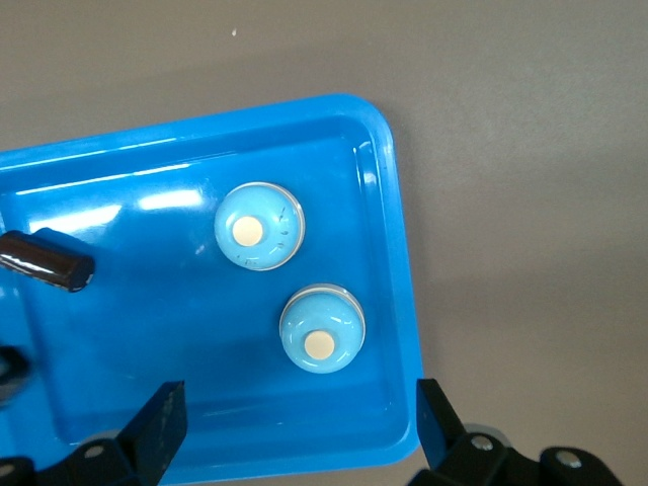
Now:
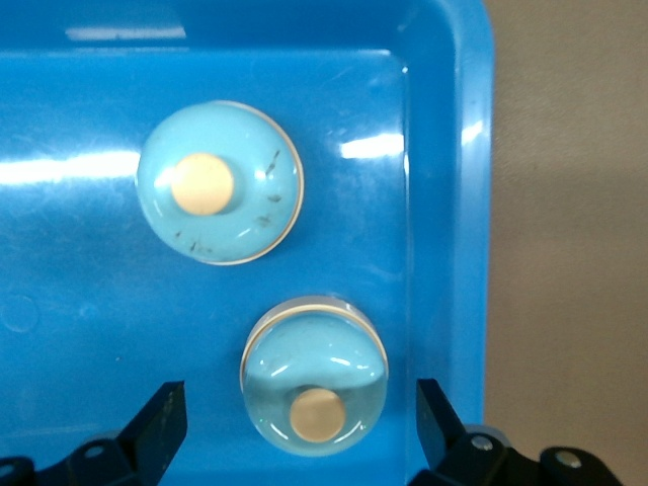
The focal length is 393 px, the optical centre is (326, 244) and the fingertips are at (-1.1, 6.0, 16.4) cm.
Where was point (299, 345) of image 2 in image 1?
[308, 310]
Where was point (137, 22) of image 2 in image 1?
[208, 150]
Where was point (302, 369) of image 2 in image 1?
[310, 322]
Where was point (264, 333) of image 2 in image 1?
[290, 305]
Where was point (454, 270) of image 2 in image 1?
[388, 259]
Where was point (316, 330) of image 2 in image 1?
[317, 301]
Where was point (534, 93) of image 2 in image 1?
[436, 148]
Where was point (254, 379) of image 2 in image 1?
[286, 330]
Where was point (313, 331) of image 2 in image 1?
[315, 302]
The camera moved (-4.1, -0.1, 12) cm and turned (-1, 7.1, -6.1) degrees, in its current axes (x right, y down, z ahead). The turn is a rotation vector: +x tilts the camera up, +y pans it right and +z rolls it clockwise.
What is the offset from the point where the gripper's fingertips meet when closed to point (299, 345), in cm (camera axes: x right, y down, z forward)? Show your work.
In image 1: (308, 310)
Lens distortion: small
Corrected for the turn = (308, 310) rotated by (1, -7.1, 6.1) degrees = (252, 299)
Shift in x = 252 - 299 = -47 px
Pixels from centre = 252 - 326 = -74 px
Depth = (focal length * move right - pixels from centre * move ahead) / shift = (393 * (-4.1) - (-74) * 12) / (-47) = (-1611.3 - (-888)) / (-47) = -723.3 / (-47) = 15.4 cm
Right of the camera = (x - centre x) * depth / focal length = (299 - 326) * 15.4 / 393 = -1.1 cm
Down from the camera = (y - centre y) * depth / focal length = (345 - 244) * 15.4 / 393 = 4.0 cm
From the fingertips = (right, down, depth) - fingertips = (-1.1, 4.0, 15.4) - (-1.1, 6.0, 16.4) = (0.0, -2.0, -1.0) cm
Between the fingers? no
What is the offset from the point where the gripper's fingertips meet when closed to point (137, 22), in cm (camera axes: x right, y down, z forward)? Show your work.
In image 1: (208, 150)
Lens distortion: small
Corrected for the turn = (208, 150) rotated by (1, -7.1, 6.1) degrees = (164, 123)
Shift in y = 123 - 22 = 101 px
Pixels from centre = 123 - 244 = -121 px
Depth = (focal length * move down - pixels from centre * move ahead) / shift = (393 * (-0.1) - (-121) * 12) / 101 = (-39.3 - (-1452)) / 101 = 1412.7 / 101 = 14.0 cm
Right of the camera = (x - centre x) * depth / focal length = (137 - 326) * 14.0 / 393 = -6.7 cm
Down from the camera = (y - centre y) * depth / focal length = (22 - 244) * 14.0 / 393 = -7.9 cm
From the fingertips = (right, down, depth) - fingertips = (-6.7, -7.9, 14.0) - (-1.1, 6.0, 16.4) = (-5.6, -13.9, -2.4) cm
Between the fingers? no
